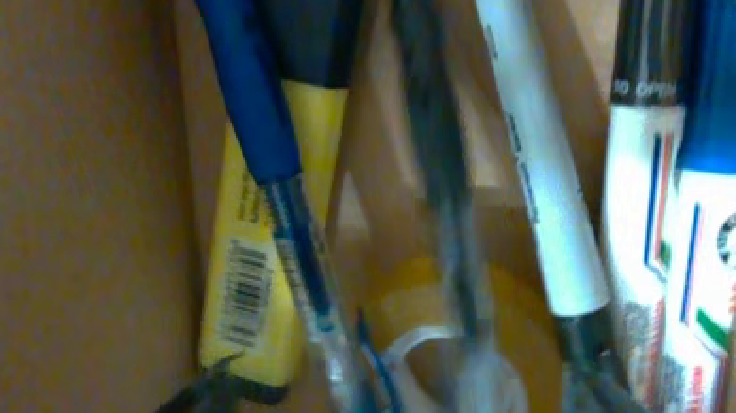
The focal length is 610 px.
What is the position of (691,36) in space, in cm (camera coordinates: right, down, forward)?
(6.4, -3.4, 11.6)

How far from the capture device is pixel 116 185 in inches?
5.14

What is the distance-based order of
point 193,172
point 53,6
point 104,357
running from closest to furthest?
point 53,6, point 104,357, point 193,172

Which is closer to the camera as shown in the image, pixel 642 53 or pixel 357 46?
pixel 642 53

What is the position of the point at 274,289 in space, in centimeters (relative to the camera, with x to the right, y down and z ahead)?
(-2.1, 1.9, 14.5)

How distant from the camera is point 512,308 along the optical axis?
0.138 meters

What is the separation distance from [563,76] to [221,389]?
9.4 centimetres

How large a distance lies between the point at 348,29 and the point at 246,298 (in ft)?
0.220

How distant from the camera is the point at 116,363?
0.134 m

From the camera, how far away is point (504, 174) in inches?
5.49

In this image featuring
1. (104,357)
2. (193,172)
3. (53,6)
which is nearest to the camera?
(53,6)

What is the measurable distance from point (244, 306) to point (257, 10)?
0.224 ft

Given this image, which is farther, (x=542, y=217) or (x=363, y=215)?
(x=363, y=215)

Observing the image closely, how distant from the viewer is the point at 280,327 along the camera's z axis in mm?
149

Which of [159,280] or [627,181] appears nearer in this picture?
[627,181]

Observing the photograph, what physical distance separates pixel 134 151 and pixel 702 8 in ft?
0.397

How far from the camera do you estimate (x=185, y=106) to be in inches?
5.95

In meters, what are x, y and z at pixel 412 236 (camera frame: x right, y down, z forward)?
(0.011, 0.007, 0.148)

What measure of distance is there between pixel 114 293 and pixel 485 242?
0.082 m

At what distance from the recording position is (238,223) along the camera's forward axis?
142 mm

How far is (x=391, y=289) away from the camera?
0.147m

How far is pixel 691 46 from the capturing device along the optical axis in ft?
0.381

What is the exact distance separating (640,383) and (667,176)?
0.152 feet
